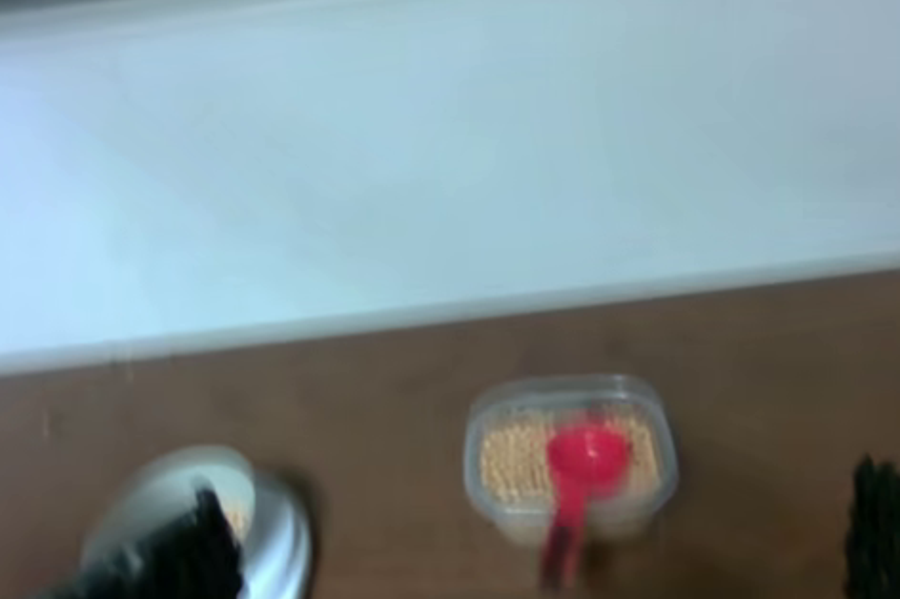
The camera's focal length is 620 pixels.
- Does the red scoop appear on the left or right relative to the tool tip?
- Right.
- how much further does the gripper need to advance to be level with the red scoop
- 0.330 meters.
